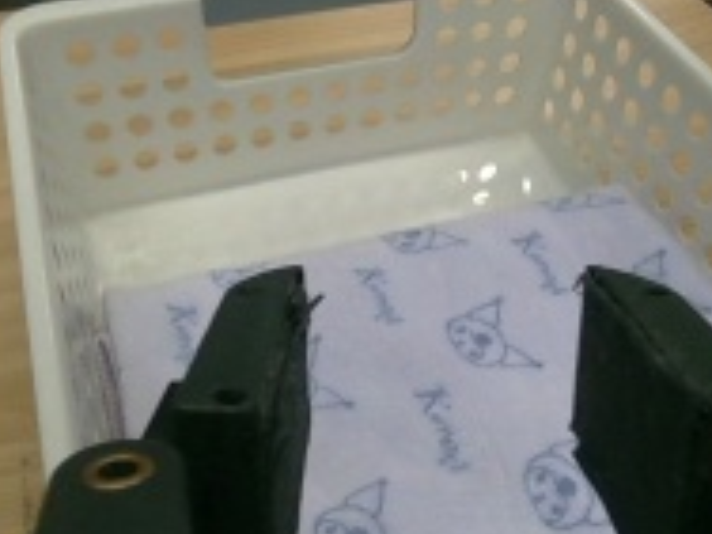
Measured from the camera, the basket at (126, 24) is 27.4 cm away.
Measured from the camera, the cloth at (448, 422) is 22.8 cm away.
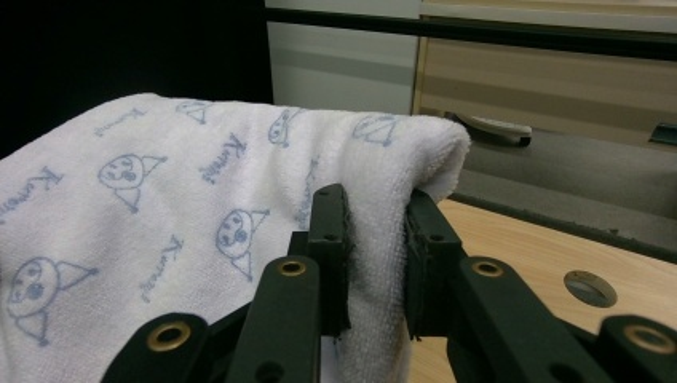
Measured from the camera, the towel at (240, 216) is 12.3 cm away.
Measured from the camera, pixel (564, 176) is 154.5 cm away.
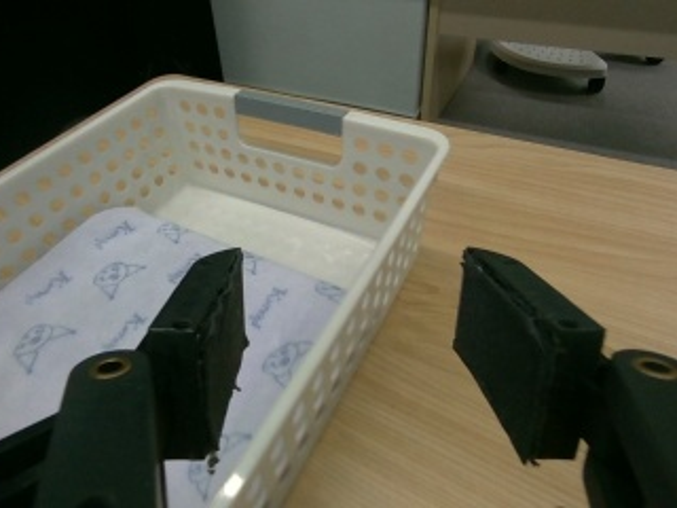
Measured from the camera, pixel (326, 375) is 18.0 cm away.
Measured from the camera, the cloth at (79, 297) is 24.1 cm away.
